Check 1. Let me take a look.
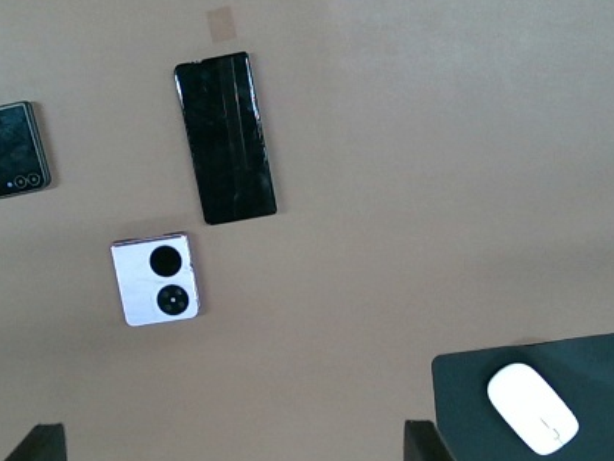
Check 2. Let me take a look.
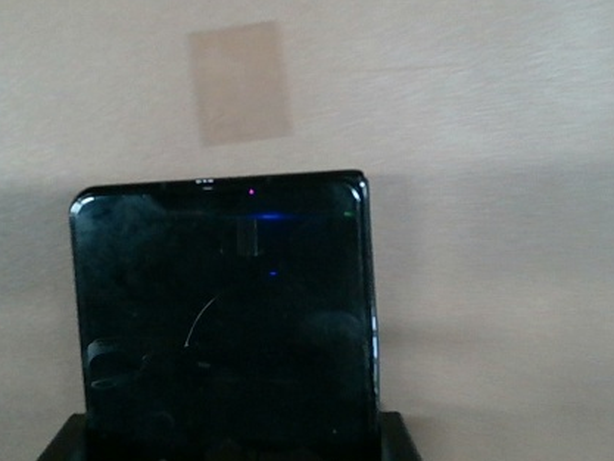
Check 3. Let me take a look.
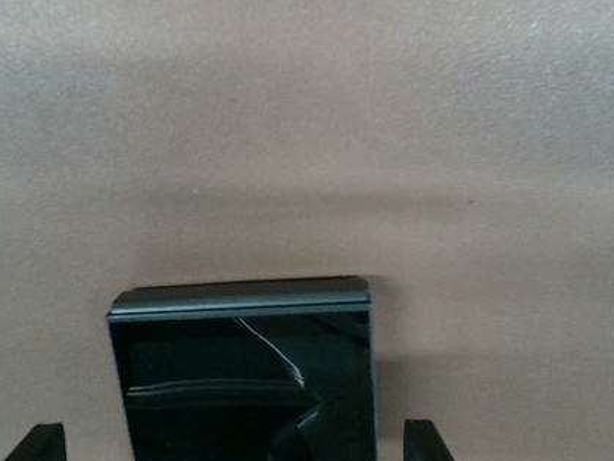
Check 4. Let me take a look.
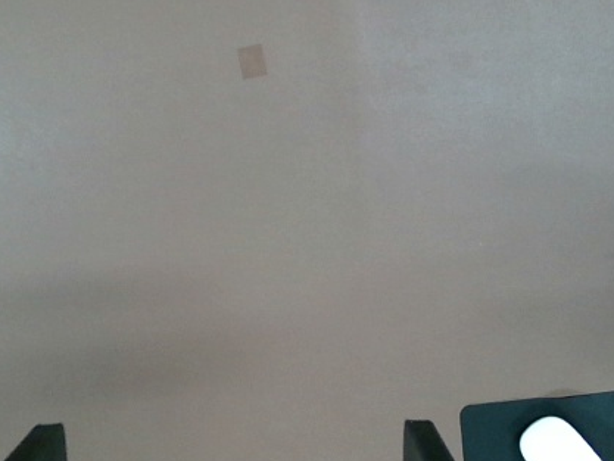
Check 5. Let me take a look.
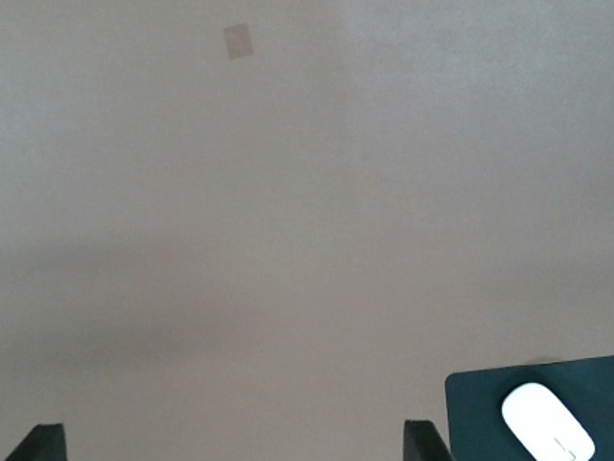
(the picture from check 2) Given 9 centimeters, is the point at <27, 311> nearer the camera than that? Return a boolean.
False
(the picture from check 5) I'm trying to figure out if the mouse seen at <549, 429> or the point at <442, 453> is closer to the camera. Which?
The point at <442, 453>
